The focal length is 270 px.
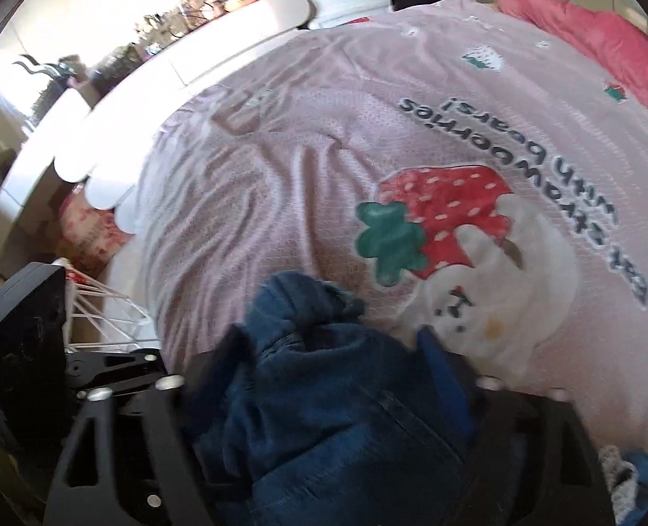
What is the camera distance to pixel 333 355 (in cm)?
9.4

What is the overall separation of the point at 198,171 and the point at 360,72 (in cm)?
20.8

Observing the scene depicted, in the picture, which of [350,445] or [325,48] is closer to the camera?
[350,445]

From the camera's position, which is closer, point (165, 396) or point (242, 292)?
point (165, 396)

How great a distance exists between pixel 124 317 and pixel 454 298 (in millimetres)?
1308

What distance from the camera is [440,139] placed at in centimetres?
18.0

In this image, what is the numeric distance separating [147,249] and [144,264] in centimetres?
1.6

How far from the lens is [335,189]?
178mm

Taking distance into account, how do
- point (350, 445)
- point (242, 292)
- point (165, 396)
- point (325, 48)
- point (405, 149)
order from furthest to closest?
point (325, 48), point (405, 149), point (242, 292), point (350, 445), point (165, 396)

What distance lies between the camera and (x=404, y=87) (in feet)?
0.72

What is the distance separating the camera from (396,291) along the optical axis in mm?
140

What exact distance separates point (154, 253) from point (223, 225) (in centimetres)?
8.5

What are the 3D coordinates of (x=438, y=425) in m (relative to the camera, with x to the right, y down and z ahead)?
(0.046, 0.067, 0.087)

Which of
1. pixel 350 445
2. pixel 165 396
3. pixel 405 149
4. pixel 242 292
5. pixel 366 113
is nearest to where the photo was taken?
pixel 165 396

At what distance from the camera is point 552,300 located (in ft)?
0.37

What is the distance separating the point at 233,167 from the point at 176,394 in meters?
0.20

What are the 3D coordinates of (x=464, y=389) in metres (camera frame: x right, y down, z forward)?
(0.044, 0.040, 0.070)

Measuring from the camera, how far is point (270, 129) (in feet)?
0.77

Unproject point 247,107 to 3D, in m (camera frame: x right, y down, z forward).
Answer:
(-0.092, -0.184, 0.271)

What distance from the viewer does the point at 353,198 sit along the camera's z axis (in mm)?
172

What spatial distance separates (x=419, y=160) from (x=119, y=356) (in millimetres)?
266

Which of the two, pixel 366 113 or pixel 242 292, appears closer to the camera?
pixel 242 292

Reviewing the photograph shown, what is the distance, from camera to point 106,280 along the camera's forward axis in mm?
1045
